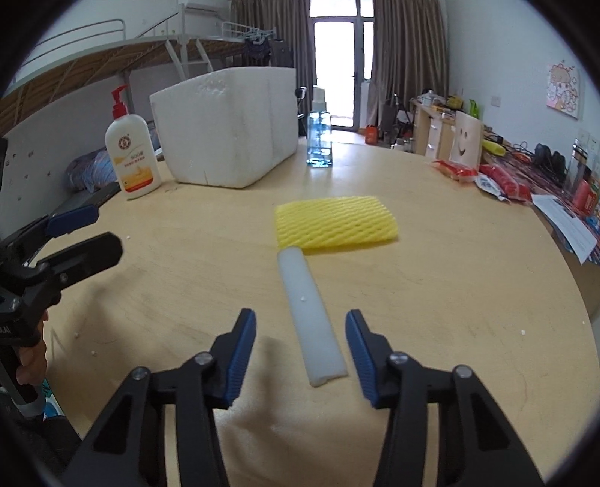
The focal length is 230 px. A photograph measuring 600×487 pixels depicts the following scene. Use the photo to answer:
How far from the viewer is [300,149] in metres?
0.399

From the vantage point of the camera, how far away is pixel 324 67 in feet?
8.530

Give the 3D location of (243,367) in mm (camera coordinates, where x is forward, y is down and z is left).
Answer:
(86, 47, 24)

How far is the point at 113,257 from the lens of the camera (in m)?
0.090

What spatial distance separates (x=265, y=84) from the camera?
245 mm

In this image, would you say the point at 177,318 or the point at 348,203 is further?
the point at 348,203

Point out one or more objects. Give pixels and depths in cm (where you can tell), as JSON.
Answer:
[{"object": "round wooden table", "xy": [468, 299], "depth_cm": 14.7}, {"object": "lotion pump bottle", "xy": [131, 157], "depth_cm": 26.4}, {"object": "white foam box", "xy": [229, 127], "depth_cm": 22.5}, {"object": "white foam stick", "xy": [313, 322], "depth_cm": 13.2}, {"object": "small blue spray bottle", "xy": [320, 139], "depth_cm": 30.5}, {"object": "yellow foam net sleeve", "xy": [334, 227]}]

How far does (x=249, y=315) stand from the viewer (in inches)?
4.20

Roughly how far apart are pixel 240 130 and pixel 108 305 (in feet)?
0.779

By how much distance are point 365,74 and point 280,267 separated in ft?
12.005

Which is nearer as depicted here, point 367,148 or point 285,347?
point 285,347

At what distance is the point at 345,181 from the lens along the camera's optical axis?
289 millimetres

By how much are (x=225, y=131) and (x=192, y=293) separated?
0.184m

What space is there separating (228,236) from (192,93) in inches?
7.29

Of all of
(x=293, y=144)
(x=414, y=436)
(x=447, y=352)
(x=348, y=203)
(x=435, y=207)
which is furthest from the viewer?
(x=293, y=144)

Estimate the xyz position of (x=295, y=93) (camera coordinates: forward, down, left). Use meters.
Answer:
(0.321, -0.276, 0.009)

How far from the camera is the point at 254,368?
0.122 metres

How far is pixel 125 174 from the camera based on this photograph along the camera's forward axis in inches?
10.85
